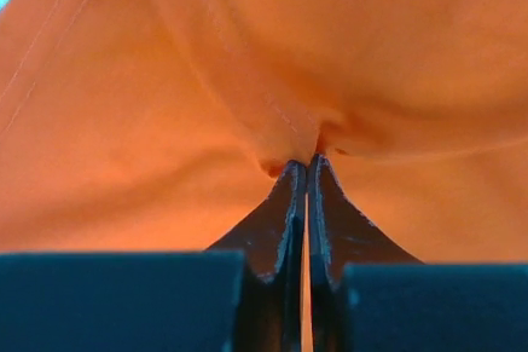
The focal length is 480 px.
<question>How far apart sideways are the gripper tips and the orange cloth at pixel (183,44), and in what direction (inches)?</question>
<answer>left: 1.5 inches</answer>
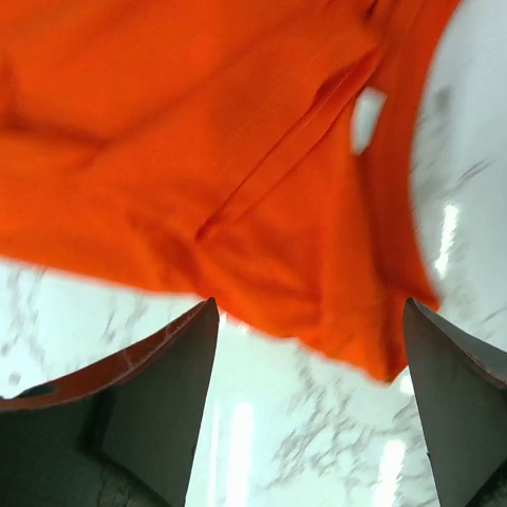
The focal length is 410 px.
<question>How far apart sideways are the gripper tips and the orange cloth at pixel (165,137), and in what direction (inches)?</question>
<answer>left: 3.3 inches</answer>
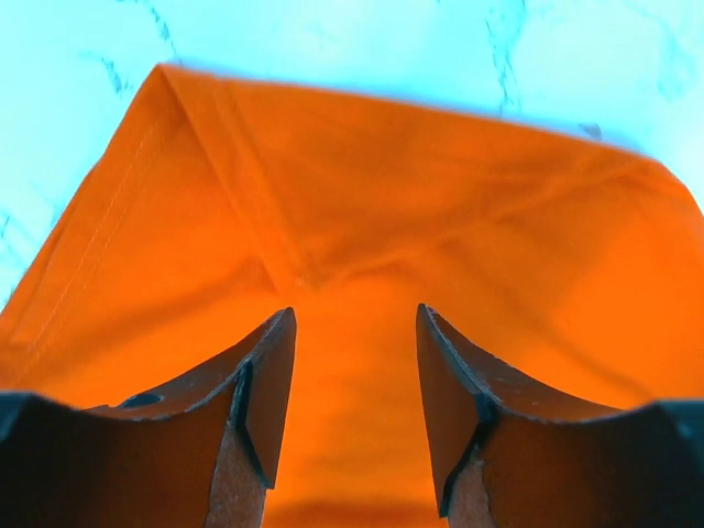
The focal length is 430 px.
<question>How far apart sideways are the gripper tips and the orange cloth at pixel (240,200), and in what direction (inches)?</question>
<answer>left: 2.0 inches</answer>
